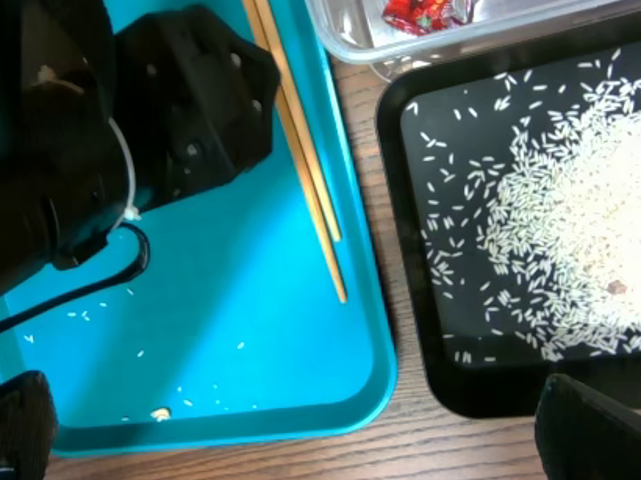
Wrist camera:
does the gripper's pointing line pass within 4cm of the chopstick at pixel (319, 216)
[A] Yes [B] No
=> [B] No
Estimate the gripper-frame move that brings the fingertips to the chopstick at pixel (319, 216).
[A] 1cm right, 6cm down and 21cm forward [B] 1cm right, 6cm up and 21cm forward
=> [A] 1cm right, 6cm down and 21cm forward
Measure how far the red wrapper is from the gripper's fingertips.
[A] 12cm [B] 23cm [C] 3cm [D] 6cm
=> [B] 23cm
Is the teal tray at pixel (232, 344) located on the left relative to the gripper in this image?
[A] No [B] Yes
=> [B] Yes
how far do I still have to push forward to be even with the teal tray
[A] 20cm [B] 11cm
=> [A] 20cm
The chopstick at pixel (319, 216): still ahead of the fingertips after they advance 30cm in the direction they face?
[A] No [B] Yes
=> [A] No
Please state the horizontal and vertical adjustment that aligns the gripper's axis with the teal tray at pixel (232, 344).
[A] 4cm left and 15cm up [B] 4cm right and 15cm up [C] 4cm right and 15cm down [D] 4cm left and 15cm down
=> [D] 4cm left and 15cm down
